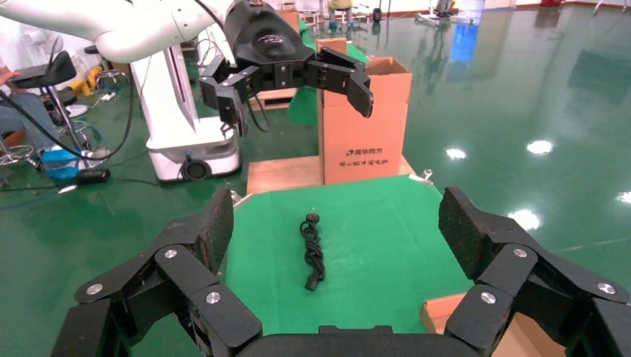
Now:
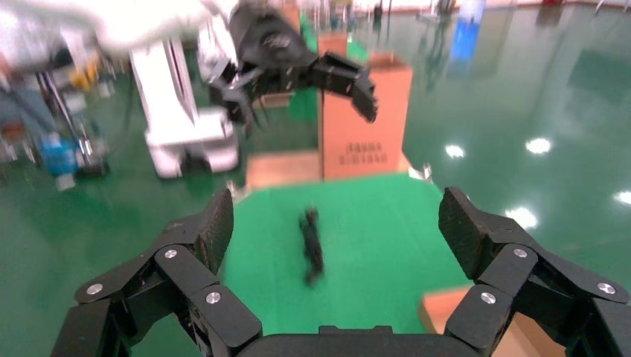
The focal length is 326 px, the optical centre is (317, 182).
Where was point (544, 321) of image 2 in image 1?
on the gripper
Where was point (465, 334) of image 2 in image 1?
on the gripper
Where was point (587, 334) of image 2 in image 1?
on the gripper
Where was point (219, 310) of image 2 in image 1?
on the gripper
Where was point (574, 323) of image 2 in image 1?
on the gripper
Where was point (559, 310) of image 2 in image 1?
on the gripper
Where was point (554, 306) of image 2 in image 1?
on the gripper
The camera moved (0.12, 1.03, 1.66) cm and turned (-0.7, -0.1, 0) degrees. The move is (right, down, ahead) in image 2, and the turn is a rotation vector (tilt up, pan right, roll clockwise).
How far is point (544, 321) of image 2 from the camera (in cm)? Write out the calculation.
Same point in image 1: it moves with the camera, so can't triangulate
Depth: about 9.6 cm
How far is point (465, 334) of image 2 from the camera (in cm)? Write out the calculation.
Same point in image 1: it moves with the camera, so can't triangulate
Depth: about 6.9 cm
